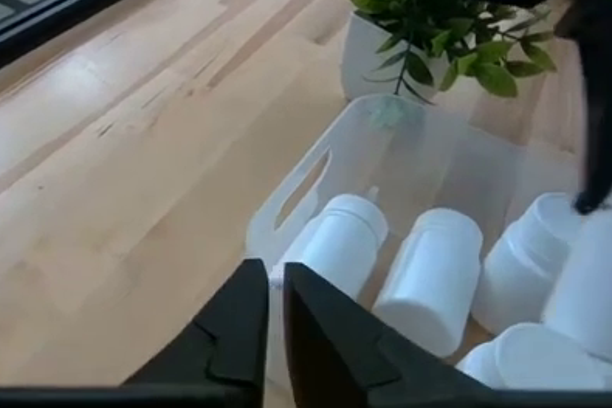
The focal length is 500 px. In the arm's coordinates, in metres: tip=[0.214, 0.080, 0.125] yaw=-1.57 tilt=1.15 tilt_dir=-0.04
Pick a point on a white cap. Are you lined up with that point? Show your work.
White cap: at (543, 362)
Going straight down, the gripper lands: below the picture
Error right in the picture ~ 0.109 m
Error up in the picture ~ 0.025 m
Picture right, in the arm's axes = (cos(yaw), sin(yaw)) = (cos(-1.57), sin(-1.57)) = (0.001, -1.000)
Picture up, in the arm's axes = (-sin(yaw), cos(yaw)) = (1.000, 0.001)
Move = error right * picture right + error up * picture up = 0.109 * (0.001, -1.000) + 0.025 * (1.000, 0.001) = (0.025, -0.109) m
Target = tip + move = (0.214, 0.080) + (0.025, -0.109) = (0.239, -0.029) m
Length of the move = sqrt(0.025**2 + (-0.109)**2) = 0.112 m
Lined up (within 0.02 m)? 0.112 >= 0.02, so no
